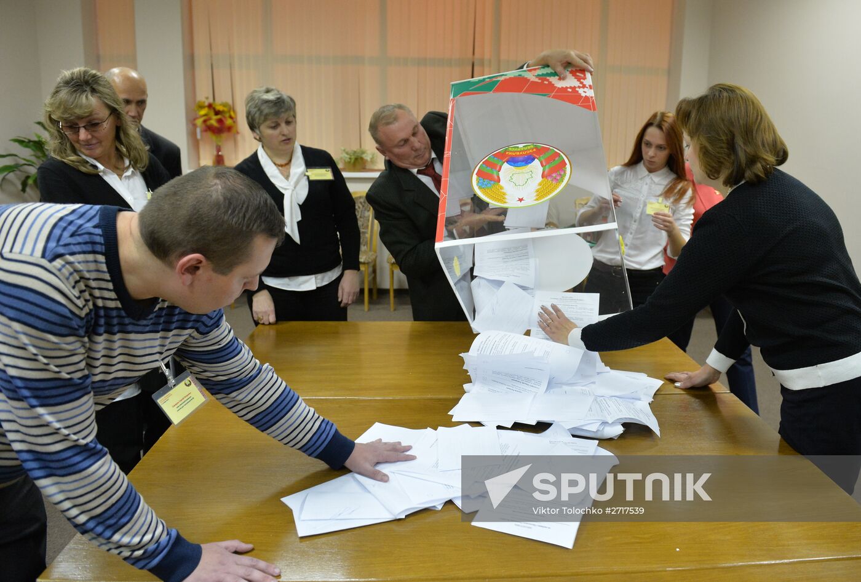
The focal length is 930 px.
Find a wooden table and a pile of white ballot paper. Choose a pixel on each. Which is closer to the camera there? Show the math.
Wooden table: pixel (406, 359), depth ≈ 231.8 cm
Pile of white ballot paper: pixel (491, 404), depth ≈ 198.6 cm
Depths: 198.6 < 231.8
Answer: pile of white ballot paper
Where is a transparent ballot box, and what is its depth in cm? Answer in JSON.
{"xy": [527, 202], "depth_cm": 215.0}
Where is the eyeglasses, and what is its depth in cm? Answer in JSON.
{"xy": [85, 126], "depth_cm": 229.8}
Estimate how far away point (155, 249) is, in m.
1.434
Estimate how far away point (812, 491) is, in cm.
169.8
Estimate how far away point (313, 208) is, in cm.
282.9
